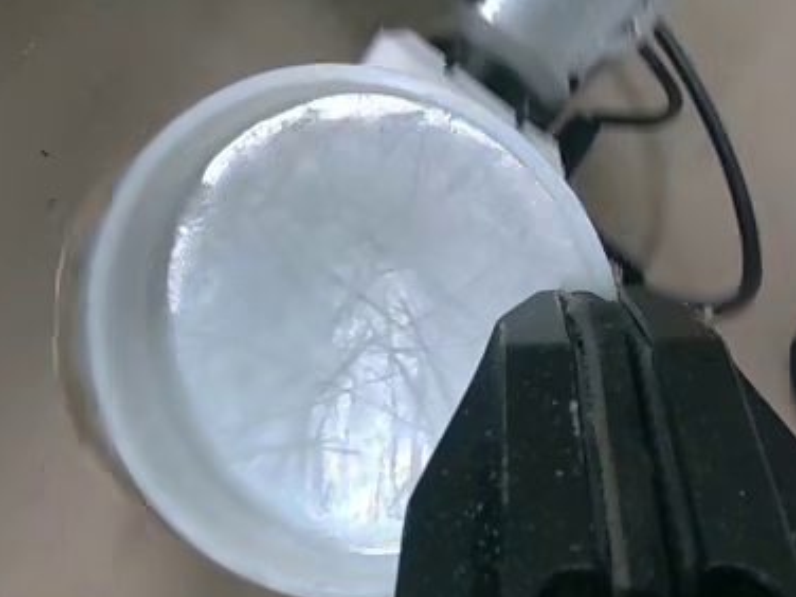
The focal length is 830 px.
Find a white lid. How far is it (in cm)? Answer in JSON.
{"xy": [314, 250], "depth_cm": 11.1}
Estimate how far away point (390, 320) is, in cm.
11.1
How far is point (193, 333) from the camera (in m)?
0.108
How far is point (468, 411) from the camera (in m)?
0.070
